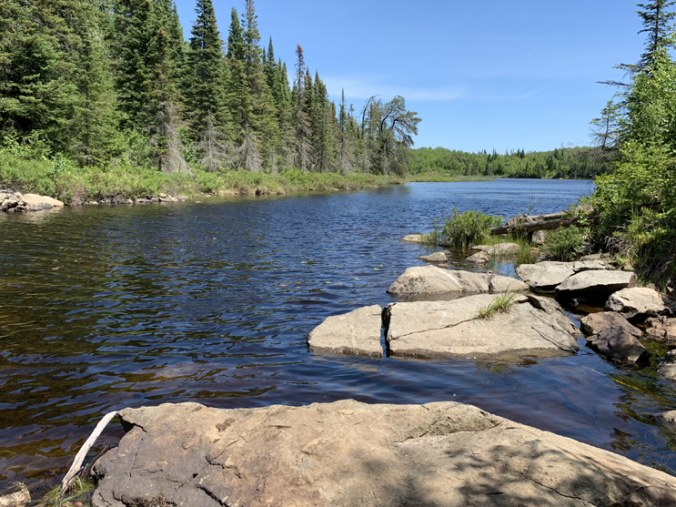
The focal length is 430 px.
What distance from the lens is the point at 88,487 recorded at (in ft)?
11.4

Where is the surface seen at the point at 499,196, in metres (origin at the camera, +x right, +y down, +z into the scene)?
(19.94, -7.10, 53.41)

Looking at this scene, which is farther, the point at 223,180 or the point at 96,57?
the point at 223,180

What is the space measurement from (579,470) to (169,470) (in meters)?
2.99

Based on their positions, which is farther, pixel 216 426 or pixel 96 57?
pixel 96 57

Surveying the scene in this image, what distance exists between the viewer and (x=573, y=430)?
4830mm

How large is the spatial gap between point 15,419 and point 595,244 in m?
14.3

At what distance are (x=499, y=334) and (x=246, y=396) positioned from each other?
4.27m

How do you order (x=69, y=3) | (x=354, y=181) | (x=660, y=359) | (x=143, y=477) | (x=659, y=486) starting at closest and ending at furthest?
(x=659, y=486), (x=143, y=477), (x=660, y=359), (x=69, y=3), (x=354, y=181)

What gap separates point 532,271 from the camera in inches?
451

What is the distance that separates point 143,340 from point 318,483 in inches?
198

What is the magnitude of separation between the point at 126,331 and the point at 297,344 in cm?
298

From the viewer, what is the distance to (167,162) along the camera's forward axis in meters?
40.7

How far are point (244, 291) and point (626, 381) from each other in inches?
296

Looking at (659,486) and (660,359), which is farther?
(660,359)

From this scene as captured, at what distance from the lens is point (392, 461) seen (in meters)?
3.20

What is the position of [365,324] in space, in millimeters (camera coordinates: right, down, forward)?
(474, 1252, 7623)

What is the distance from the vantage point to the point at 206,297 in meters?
9.63

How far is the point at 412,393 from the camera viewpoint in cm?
554

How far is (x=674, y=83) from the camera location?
1138 cm

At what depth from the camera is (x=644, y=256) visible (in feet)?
35.1

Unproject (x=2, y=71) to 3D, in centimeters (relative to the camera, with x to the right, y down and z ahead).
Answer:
(-2275, -1232, 2836)

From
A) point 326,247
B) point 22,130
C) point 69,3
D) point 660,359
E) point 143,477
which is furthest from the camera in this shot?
point 69,3
